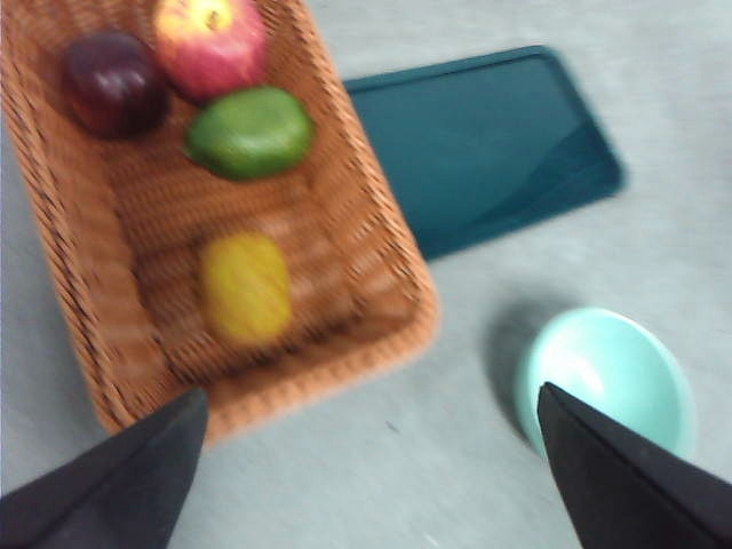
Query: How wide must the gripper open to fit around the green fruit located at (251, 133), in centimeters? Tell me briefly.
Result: The green fruit located at (251, 133) measures 5.5 centimeters across.
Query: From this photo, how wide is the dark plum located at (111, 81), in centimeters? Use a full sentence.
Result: The physical width of the dark plum located at (111, 81) comes out to 5.6 centimeters.
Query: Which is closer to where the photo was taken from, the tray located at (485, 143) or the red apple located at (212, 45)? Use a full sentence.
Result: Between the tray located at (485, 143) and the red apple located at (212, 45), the one that comes first in depth is the red apple.
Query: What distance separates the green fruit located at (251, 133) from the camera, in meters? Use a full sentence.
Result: Along the camera's viewing axis, the green fruit located at (251, 133) is 0.328 meters out.
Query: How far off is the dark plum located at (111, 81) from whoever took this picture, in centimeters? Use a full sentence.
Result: From the lens, the dark plum located at (111, 81) is about 30.6 centimeters away.
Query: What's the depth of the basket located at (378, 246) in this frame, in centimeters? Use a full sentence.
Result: The basket located at (378, 246) is at a depth of 33.9 centimeters.
